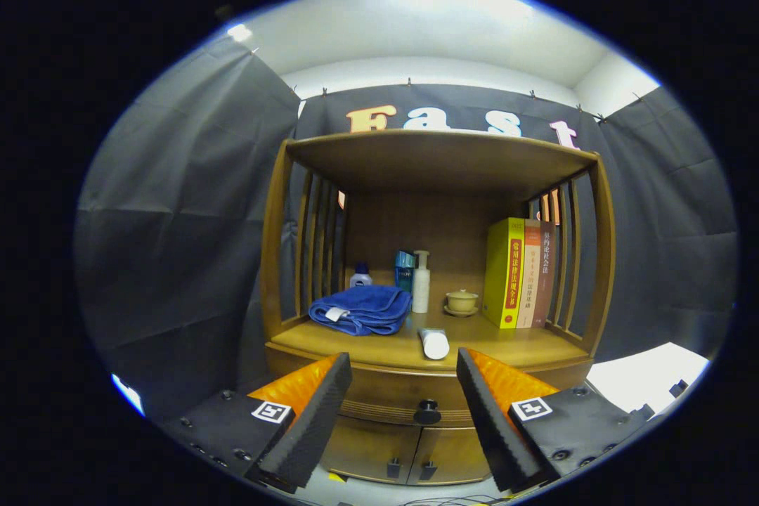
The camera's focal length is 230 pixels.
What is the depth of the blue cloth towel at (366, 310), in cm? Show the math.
Physical span ≈ 20.8 cm
Edge pixels: (309, 310), (410, 310)
Apparent span = 410 − 309 = 101 px
Depth = focal length × physical span ÷ apparent span = 230 × 20.8 ÷ 101 = 47.4 cm
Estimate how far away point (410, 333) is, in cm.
44.0
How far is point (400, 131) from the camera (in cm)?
30.4
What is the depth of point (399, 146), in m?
0.351
